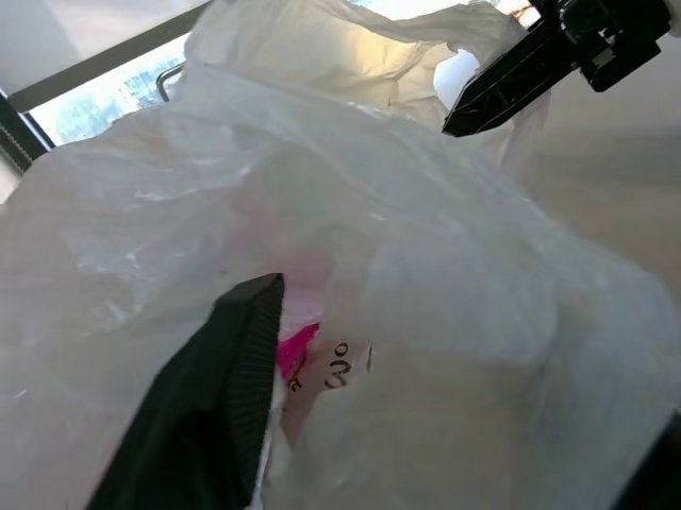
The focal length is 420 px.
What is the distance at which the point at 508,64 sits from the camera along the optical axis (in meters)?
0.20

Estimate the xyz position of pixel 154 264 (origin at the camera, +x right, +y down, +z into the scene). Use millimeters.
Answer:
(-57, 2, 130)

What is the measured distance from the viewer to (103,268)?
0.13 m

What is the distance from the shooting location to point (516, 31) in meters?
0.21

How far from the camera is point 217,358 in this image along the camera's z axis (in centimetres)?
6.9

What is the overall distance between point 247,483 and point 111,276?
8.5cm

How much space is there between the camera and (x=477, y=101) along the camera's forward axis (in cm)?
20.7

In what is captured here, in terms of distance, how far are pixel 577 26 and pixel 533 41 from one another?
0.02m

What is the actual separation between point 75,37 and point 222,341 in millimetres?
909

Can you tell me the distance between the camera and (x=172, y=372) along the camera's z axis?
2.82 inches

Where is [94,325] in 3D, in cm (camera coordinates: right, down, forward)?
(-7.6, 2.2, 13.1)

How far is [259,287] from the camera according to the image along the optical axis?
87mm

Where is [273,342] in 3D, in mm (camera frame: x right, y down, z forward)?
(-13, 18, 90)

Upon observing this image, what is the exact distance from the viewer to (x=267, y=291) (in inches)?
3.38

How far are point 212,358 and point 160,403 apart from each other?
10 millimetres

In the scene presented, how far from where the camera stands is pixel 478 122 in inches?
8.15
